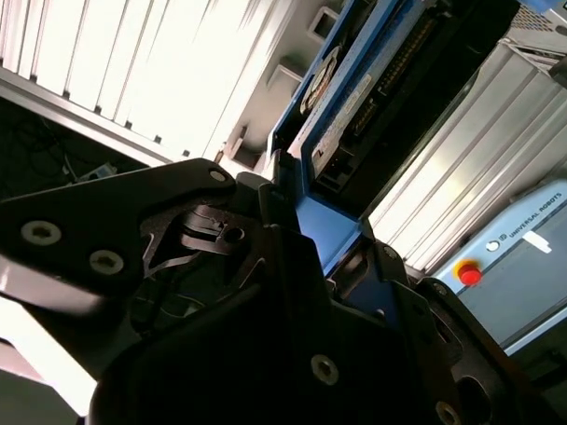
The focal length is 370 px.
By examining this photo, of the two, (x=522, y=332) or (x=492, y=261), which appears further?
(x=522, y=332)

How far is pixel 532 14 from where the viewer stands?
0.272 meters

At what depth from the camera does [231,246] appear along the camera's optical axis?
11.0cm

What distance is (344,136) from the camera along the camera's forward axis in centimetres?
12.9

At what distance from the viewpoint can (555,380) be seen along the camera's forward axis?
6.640 feet

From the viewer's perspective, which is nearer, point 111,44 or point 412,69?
point 412,69

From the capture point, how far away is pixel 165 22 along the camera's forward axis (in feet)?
1.342

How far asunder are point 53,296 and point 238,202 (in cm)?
6.0

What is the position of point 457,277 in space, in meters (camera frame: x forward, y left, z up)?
(0.538, -0.255, -0.095)

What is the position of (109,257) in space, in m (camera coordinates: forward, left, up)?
(0.070, 0.033, -0.009)

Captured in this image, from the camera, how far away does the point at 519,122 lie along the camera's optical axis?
460 millimetres

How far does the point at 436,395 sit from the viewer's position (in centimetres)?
7.5

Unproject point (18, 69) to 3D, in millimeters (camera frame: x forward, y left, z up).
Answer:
(437, 318, 172)

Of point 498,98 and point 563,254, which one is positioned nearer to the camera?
point 498,98

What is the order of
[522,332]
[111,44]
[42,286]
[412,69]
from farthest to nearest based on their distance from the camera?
[522,332] → [111,44] → [412,69] → [42,286]

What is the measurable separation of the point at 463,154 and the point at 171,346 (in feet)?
1.640

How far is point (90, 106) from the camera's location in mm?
458

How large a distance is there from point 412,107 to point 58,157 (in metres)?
1.556

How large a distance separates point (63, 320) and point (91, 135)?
0.474 meters

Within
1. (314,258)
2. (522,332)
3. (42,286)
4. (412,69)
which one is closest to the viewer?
(42,286)

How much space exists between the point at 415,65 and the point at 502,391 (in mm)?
95

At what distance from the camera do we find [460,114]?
0.457 meters
